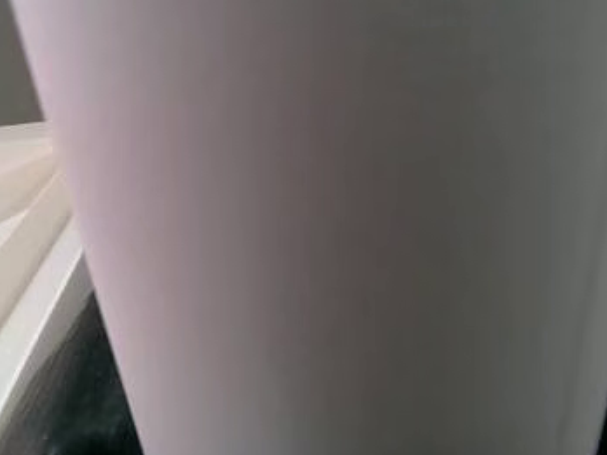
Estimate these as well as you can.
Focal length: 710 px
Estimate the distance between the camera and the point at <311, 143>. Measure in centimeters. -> approximately 4.5cm
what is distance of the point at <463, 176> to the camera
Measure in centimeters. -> approximately 4.8cm
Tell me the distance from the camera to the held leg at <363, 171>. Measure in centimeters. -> approximately 4.7cm
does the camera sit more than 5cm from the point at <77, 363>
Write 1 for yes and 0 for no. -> 1
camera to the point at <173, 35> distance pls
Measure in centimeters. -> approximately 4.4cm
